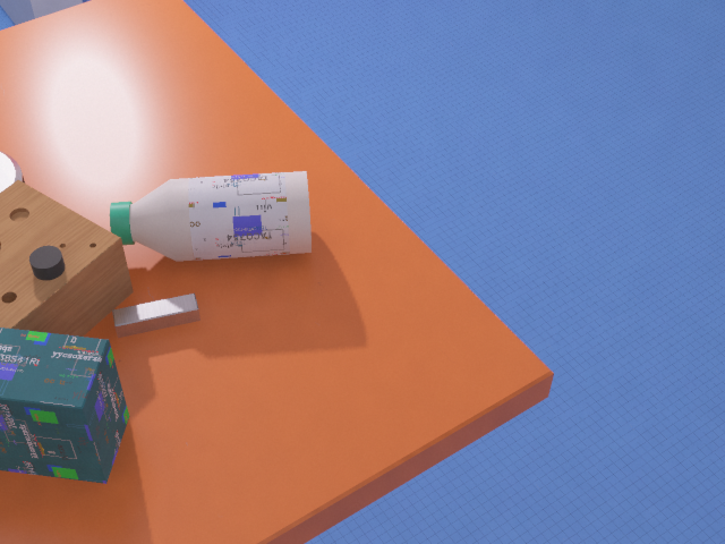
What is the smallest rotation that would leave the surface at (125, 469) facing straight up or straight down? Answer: 0 deg
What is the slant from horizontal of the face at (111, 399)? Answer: 90 deg
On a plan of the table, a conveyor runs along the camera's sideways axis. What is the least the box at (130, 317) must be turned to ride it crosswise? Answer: 73 deg
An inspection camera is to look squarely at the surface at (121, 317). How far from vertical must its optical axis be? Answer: 1 deg
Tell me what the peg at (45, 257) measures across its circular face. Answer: 20 millimeters
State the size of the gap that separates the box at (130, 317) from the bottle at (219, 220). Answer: 28 millimeters
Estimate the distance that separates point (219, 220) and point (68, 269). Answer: 103 millimeters
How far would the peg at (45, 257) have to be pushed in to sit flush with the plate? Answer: 11 millimeters
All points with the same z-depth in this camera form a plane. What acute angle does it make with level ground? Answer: 42 deg
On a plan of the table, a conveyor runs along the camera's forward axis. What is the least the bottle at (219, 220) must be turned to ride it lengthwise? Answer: 83 deg
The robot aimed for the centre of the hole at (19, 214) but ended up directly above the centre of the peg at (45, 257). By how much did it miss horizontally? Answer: 57 millimeters
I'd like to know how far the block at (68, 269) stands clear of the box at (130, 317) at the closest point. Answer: 9 millimeters
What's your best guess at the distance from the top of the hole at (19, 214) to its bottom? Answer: 4 millimeters
